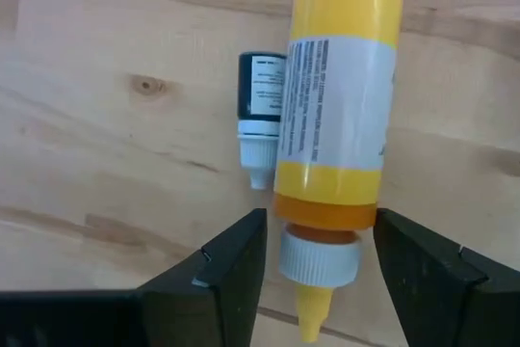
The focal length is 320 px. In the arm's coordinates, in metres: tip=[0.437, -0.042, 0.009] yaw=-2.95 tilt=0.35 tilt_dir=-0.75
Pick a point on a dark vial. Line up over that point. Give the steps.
Dark vial: at (261, 96)
Where the gripper would land: (326, 225)
Offset right in the picture ~ -0.022 m
Offset up in the picture ~ 0.044 m
Picture right, in the arm's axes = (cos(yaw), sin(yaw)) = (cos(-2.95), sin(-2.95)) = (-0.982, -0.190)
Picture up, in the arm's axes = (-sin(yaw), cos(yaw)) = (0.190, -0.982)
Move = offset right * picture right + offset up * picture up = -0.022 * (-0.982, -0.190) + 0.044 * (0.190, -0.982) = (0.030, -0.039) m
Target = tip + move = (0.437, -0.042) + (0.030, -0.039) = (0.467, -0.081) m
Length of the move = sqrt(0.030**2 + (-0.039)**2) = 0.049 m
Lined up to begin with (within 0.02 m)? 0.049 >= 0.02, so no
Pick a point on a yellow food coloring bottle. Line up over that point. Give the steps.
Yellow food coloring bottle: at (337, 116)
Where the gripper would land: (326, 225)
Offset right in the picture ~ 0.005 m
Offset up in the picture ~ 0.036 m
Picture right, in the arm's axes = (cos(yaw), sin(yaw)) = (cos(-2.95), sin(-2.95)) = (-0.982, -0.190)
Picture up, in the arm's axes = (-sin(yaw), cos(yaw)) = (0.190, -0.982)
Move = offset right * picture right + offset up * picture up = 0.005 * (-0.982, -0.190) + 0.036 * (0.190, -0.982) = (0.002, -0.036) m
Target = tip + move = (0.437, -0.042) + (0.002, -0.036) = (0.439, -0.078) m
Length of the move = sqrt(0.002**2 + (-0.036)**2) = 0.036 m
Lined up to begin with (within 0.02 m)? 0.036 >= 0.02, so no
